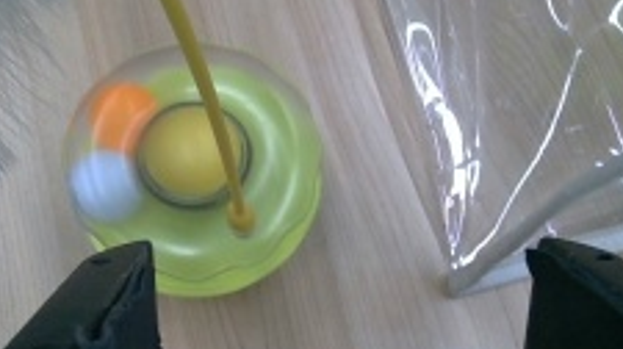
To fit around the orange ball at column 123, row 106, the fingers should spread 18 mm.
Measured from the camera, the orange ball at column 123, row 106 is 197 mm away.
